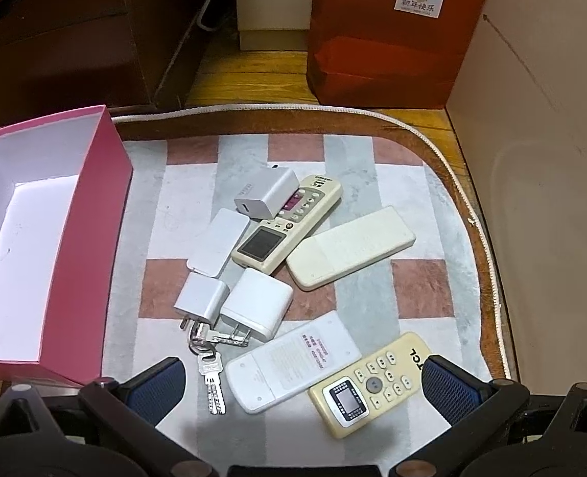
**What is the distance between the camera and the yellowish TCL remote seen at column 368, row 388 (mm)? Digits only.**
316

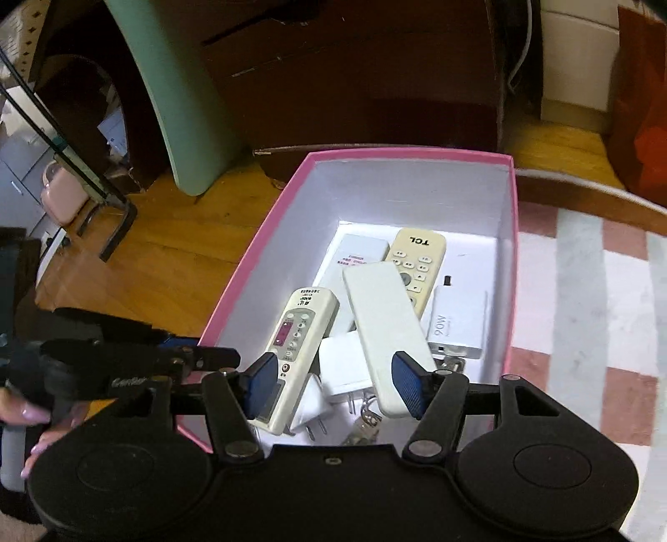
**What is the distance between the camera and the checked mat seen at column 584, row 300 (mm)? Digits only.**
231

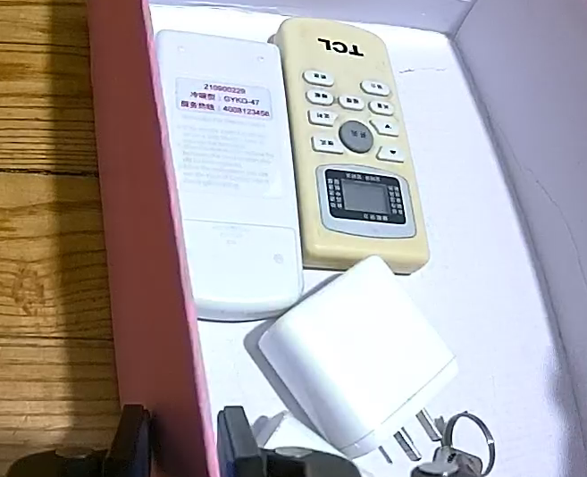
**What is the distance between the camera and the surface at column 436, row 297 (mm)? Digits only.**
275

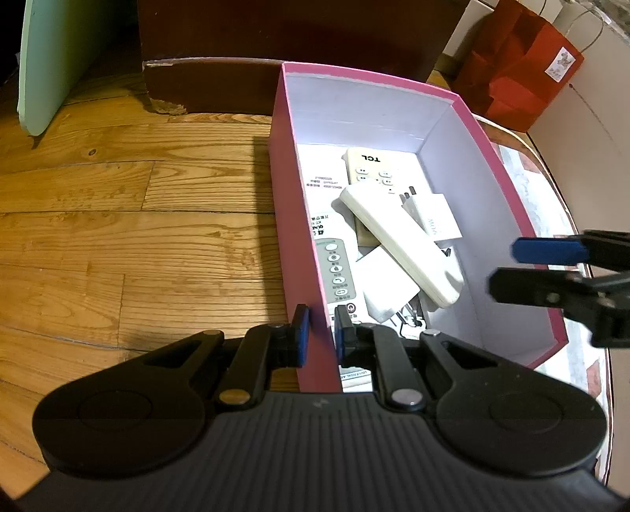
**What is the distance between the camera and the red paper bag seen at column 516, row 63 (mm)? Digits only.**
360

